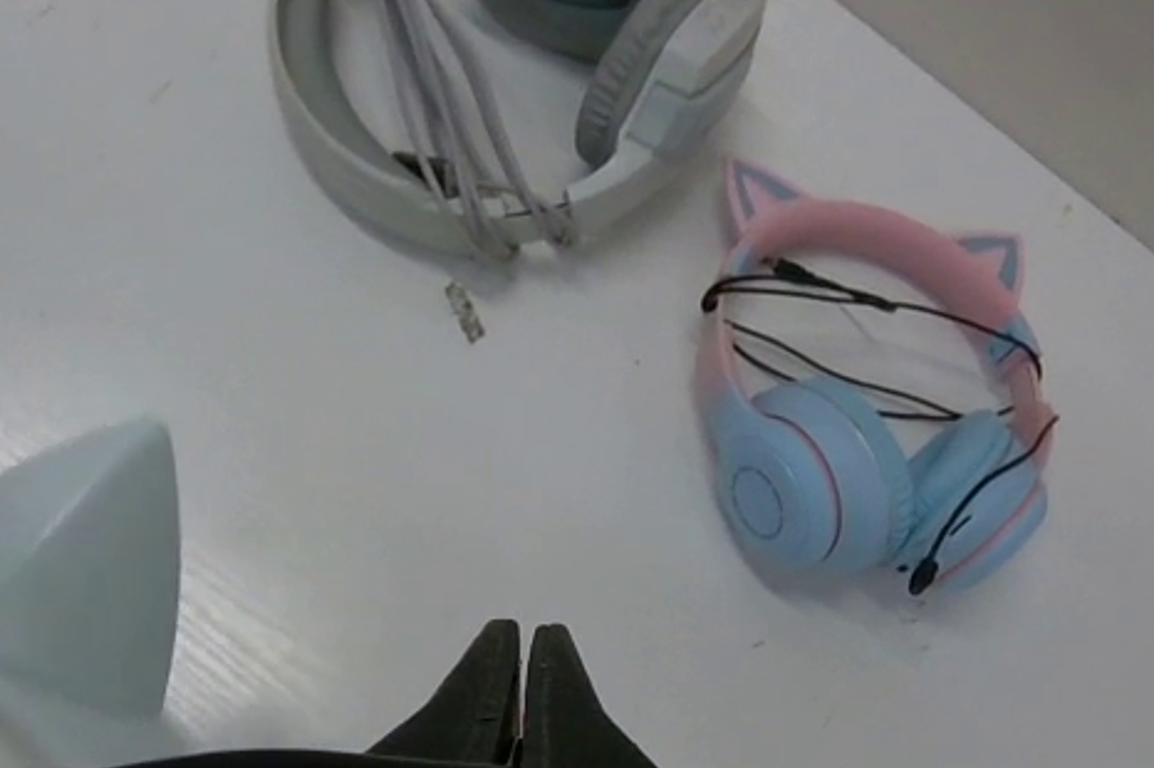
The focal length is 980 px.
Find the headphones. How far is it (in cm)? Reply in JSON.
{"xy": [820, 489], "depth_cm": 39.3}
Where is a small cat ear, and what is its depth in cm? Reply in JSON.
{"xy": [991, 246], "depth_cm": 51.1}
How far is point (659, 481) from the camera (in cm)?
45.5
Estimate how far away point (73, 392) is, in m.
0.402
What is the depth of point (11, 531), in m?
0.160
